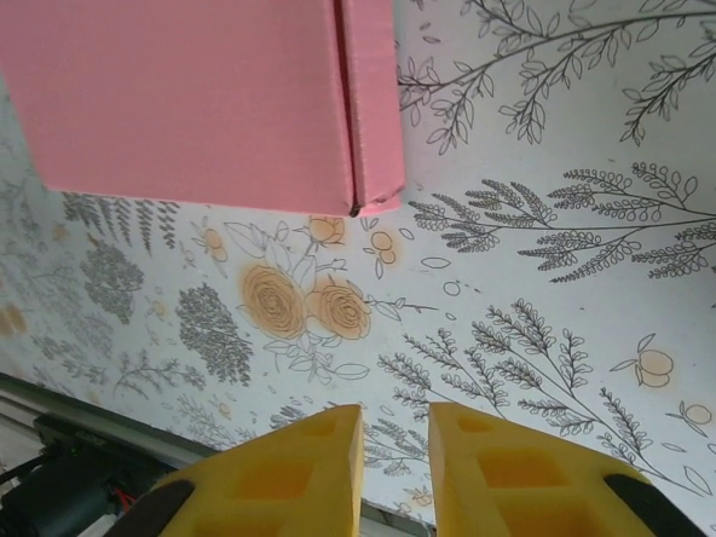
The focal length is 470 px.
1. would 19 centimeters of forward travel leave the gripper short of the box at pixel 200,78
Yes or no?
No.
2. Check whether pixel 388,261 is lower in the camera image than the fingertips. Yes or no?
No.
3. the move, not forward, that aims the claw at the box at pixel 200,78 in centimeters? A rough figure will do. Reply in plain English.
Depth aside, aligning with the box at pixel 200,78 needs a move of 6 centimeters left and 6 centimeters up.
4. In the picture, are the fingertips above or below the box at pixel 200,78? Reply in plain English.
In the picture, the fingertips are below the box at pixel 200,78.
